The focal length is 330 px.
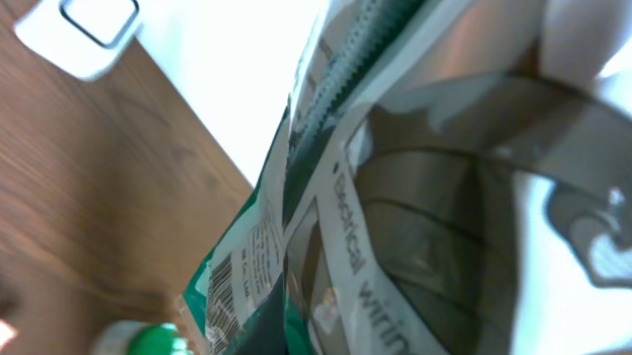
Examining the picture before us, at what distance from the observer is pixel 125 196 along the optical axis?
49.1cm

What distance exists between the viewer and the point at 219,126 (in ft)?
2.097

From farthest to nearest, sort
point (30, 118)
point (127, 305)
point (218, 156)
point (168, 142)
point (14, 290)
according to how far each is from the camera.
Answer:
point (218, 156), point (168, 142), point (127, 305), point (30, 118), point (14, 290)

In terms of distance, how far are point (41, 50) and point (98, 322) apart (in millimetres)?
359

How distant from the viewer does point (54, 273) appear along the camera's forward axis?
399 mm

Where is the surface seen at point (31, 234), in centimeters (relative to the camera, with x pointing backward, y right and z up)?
(-38.1, -33.7, -6.8)

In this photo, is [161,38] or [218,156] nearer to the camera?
[161,38]

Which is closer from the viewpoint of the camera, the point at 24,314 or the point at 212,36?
the point at 24,314

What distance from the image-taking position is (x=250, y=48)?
0.494m

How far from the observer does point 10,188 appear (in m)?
0.368

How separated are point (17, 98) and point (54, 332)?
0.285m

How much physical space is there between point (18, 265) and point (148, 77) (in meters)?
0.329

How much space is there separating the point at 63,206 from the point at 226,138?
1.018 feet

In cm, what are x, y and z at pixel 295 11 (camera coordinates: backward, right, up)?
(-43.5, -2.7, 22.1)

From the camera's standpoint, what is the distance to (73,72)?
427mm

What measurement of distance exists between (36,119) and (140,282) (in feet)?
0.874

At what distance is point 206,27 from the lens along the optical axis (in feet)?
1.593

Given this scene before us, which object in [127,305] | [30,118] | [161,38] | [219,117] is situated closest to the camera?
[30,118]

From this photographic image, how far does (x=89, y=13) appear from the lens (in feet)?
1.294

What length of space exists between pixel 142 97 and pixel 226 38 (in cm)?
17.6

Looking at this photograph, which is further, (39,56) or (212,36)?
(212,36)

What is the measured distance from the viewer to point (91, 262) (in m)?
0.439

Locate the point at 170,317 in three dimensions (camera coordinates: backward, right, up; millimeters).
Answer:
(-541, -242, -234)
